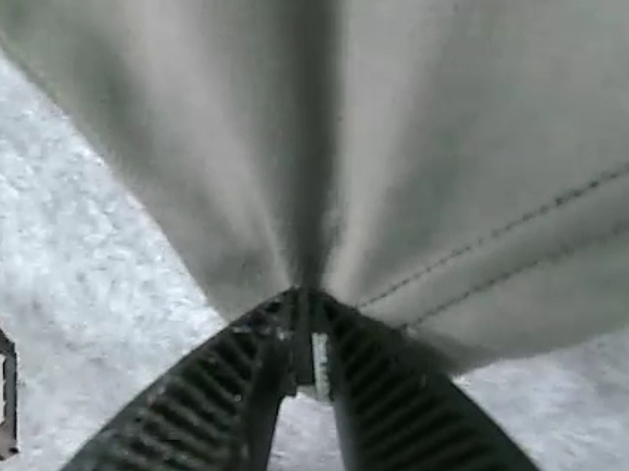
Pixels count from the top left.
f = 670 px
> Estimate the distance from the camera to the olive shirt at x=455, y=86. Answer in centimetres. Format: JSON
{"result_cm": 11.1}
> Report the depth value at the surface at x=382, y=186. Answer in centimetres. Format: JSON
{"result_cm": 12.7}
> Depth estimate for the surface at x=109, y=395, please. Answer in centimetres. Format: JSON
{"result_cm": 22.3}
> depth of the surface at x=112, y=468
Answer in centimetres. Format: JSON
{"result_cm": 8.8}
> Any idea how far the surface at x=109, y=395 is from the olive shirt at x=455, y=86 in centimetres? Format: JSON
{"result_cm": 16.3}
